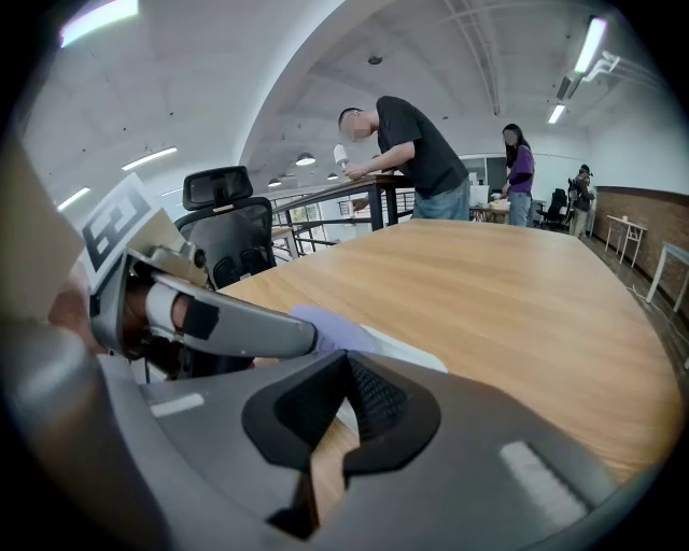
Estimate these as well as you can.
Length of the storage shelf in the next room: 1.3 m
What is the depth value of the spot at <240, 174>? Answer: Maybe 60.5 centimetres.
How much farther away does the spot at <234, 256> sit than the spot at <423, 304>? Answer: Estimated 51.8 centimetres.
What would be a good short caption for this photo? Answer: A gripper at a wooden table in a busy, open workspace.
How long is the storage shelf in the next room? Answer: 1.3 m
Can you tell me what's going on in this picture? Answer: A gripper reaches over a wooden table in a large white room, while a person in a black T-shirt leans over another table and other people stand further back.
Looking at this photo, what's the depth of the black office chair near <220, 231>? Answer: Somewhere near 63.2 centimetres.
